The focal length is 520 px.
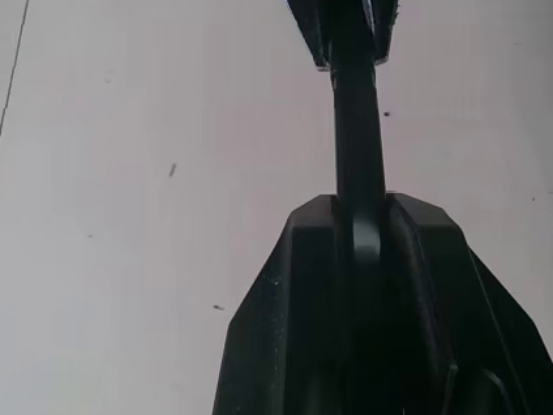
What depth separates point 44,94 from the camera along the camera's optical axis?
0.867 ft

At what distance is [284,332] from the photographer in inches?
2.45

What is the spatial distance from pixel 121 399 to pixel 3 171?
13.9cm

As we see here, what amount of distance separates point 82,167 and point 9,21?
0.14 metres

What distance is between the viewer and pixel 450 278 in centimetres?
6.7

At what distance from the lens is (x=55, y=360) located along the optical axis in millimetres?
192

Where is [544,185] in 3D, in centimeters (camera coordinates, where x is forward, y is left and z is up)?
(14.3, -7.7, 0.6)

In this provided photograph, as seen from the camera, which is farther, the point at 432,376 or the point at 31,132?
the point at 31,132

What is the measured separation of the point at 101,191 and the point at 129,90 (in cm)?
5.0

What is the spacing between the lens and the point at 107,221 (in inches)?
8.25

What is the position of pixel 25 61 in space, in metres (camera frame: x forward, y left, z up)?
(0.285, 0.137, 0.080)

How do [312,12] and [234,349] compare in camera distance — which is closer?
[234,349]

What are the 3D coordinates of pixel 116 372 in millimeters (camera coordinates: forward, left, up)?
(178, 53, -55)

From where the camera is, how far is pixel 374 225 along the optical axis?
0.288 ft

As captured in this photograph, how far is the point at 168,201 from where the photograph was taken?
0.20m

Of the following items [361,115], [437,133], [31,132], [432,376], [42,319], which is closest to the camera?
[432,376]

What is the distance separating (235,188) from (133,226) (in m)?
0.04

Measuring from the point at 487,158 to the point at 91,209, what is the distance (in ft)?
0.51

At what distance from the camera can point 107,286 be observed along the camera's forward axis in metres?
0.20

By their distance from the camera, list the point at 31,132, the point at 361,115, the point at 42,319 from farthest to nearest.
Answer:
1. the point at 31,132
2. the point at 42,319
3. the point at 361,115

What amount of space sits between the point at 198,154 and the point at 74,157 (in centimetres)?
6.8

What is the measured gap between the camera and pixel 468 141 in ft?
0.52

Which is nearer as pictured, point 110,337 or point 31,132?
point 110,337
